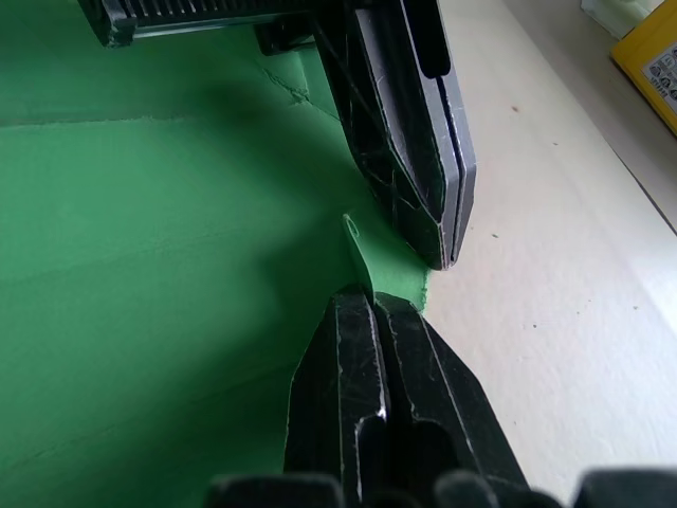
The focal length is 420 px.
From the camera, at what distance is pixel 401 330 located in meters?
0.08

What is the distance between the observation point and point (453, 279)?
0.12 meters

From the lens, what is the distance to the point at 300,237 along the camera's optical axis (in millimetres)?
113

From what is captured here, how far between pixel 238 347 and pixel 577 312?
113 millimetres

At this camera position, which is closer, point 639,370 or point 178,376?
point 178,376

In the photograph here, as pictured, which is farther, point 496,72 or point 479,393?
point 496,72

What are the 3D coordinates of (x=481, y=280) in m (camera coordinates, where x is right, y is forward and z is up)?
(0.044, 0.128, -0.009)

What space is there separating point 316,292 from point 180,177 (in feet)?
0.15

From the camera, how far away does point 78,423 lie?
0.252ft

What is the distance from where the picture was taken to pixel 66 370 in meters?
0.08

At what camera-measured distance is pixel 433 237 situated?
0.367 ft

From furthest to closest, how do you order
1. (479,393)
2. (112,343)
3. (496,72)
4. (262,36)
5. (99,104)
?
(496,72) → (262,36) → (99,104) → (112,343) → (479,393)

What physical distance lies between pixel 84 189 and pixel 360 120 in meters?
0.07

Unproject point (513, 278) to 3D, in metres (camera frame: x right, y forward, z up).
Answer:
(0.057, 0.134, -0.009)

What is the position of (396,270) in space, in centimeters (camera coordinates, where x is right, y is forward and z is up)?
(1.6, 11.9, -0.6)

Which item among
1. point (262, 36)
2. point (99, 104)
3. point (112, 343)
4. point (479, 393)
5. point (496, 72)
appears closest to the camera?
point (479, 393)

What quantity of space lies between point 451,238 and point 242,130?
0.07 meters

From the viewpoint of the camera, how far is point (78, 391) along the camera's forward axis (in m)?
0.08

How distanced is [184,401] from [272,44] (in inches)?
4.30

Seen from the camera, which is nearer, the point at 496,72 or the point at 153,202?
the point at 153,202

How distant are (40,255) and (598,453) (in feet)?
0.50

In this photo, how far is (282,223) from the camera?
11.3cm

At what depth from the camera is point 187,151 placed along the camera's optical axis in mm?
113
